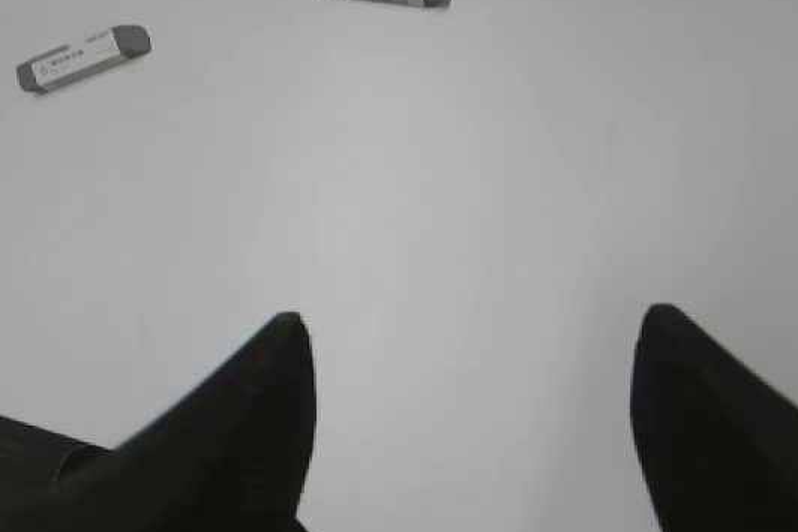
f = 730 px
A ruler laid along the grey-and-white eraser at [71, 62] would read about 6.5 cm.
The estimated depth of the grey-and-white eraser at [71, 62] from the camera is 37.2 cm.
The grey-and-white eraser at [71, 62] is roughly 1.8 cm across.
